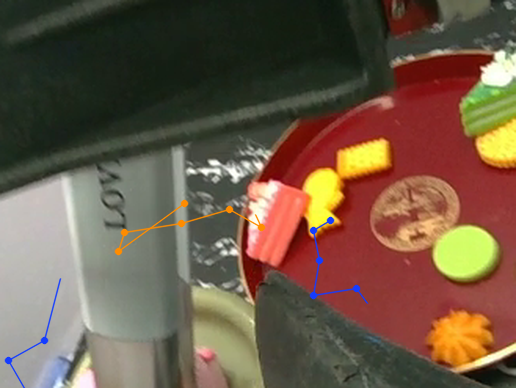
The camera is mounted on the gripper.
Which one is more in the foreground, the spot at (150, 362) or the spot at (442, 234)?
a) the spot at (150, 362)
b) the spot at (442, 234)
a

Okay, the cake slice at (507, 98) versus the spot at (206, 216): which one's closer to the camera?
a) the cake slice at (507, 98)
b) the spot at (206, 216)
a

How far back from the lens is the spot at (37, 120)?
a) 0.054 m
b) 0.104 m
b

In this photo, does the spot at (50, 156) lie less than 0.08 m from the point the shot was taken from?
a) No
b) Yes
a

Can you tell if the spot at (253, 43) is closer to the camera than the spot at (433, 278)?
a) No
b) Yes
b

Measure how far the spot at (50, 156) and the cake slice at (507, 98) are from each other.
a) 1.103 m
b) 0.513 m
b

